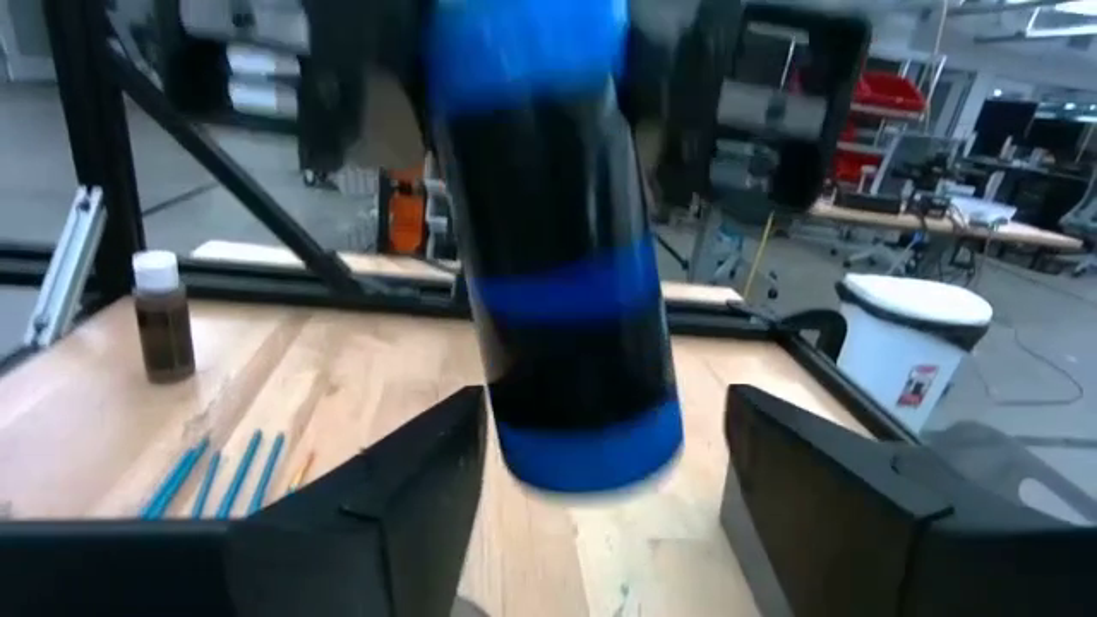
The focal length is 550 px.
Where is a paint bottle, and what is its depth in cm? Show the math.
Pixel: (158, 288)
Edge pixels: (153, 251), (172, 380)
Apparent span = sqrt((172 - 153)^2 + (380 - 251)^2) = 130 px
Actual span: about 10.1 cm
Distance from the camera = focal length * actual span / apparent span = 550 * 10.1 / 130 = 42.7 cm
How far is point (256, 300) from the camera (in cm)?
57.5
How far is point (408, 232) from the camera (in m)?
2.626
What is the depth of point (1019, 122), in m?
4.507
